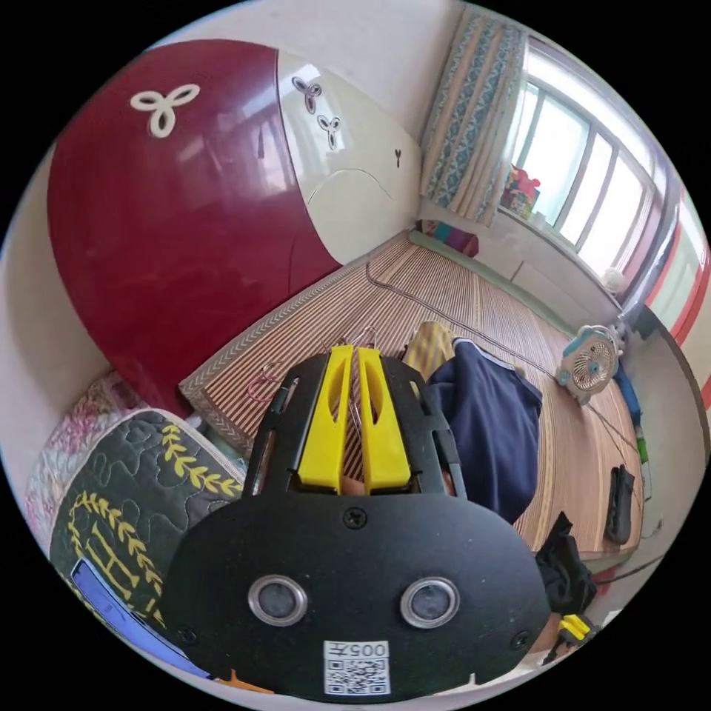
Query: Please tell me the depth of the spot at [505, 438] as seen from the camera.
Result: 27.4 cm
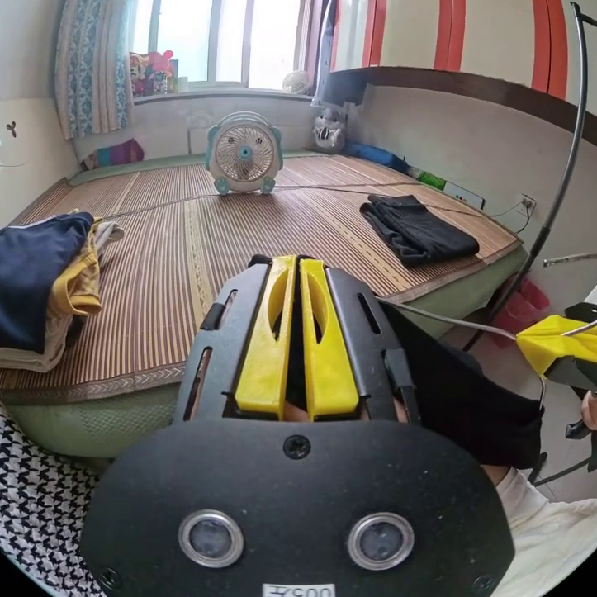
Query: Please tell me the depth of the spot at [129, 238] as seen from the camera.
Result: 63.2 cm
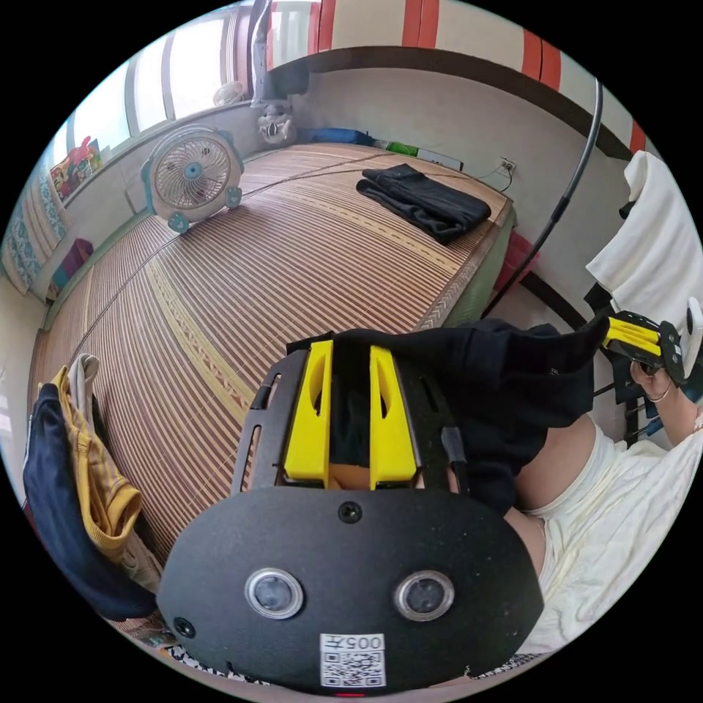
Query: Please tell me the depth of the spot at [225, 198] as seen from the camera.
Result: 48.7 cm
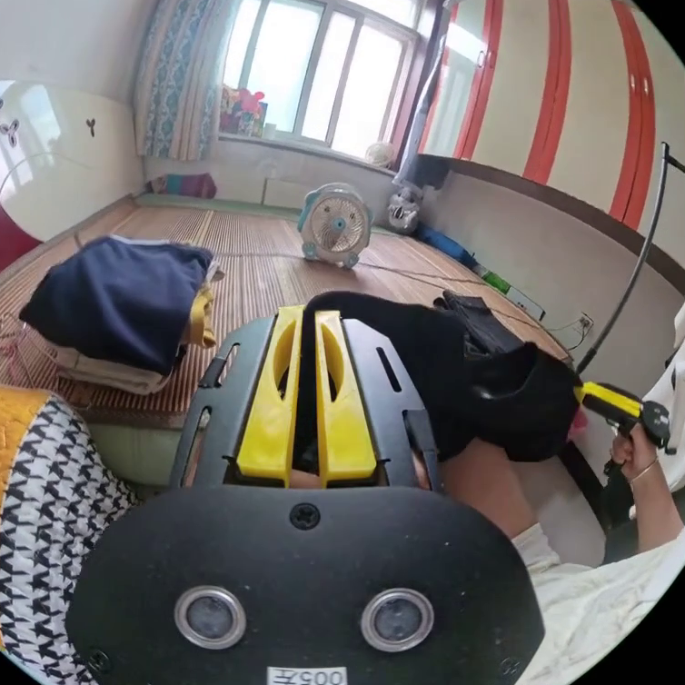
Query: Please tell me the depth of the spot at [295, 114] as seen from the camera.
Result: 168.0 cm
